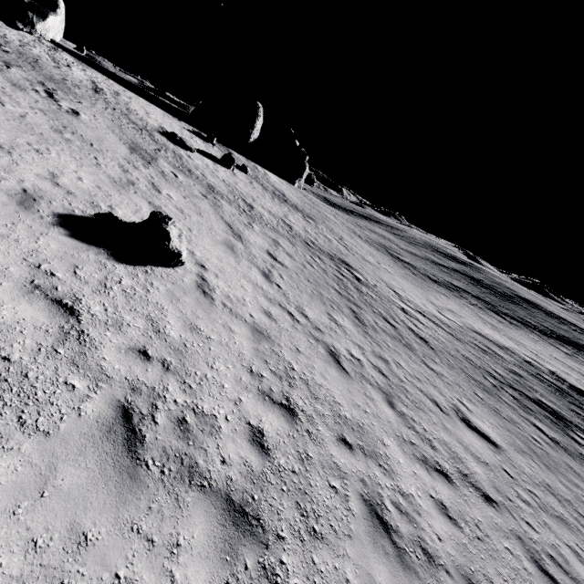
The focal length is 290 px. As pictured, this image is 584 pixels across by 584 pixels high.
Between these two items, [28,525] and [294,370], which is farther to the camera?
[294,370]

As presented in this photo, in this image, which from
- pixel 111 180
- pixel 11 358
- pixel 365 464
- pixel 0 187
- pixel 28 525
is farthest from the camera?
pixel 111 180

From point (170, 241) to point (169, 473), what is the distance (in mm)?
5560

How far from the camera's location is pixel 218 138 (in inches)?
1468

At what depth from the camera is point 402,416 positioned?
7.85m

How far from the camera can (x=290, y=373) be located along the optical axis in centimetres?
668

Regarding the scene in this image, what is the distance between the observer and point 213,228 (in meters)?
11.7

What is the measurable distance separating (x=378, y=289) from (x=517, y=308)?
36.0m

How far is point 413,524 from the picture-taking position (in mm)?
5055

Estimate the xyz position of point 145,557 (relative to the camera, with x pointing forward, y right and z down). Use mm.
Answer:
(2844, -1426, 2590)

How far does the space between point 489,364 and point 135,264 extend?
19.3m

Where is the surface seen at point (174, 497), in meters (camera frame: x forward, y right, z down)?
(3.39, -1.36, 2.39)

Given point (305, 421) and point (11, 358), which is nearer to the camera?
point (11, 358)

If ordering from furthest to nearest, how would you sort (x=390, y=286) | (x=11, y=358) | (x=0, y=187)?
(x=390, y=286)
(x=0, y=187)
(x=11, y=358)

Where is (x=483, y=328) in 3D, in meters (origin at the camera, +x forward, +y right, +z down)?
(25.70, 16.83, 3.25)

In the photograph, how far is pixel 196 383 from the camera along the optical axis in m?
4.91

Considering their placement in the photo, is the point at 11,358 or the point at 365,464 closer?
the point at 11,358

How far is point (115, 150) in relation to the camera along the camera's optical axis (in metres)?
12.2

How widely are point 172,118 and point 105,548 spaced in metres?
34.7

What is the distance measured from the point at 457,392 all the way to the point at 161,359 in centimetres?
1115

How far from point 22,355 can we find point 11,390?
0.53 m

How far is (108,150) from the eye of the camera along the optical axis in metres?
11.7

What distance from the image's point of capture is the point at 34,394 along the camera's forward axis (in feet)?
11.2
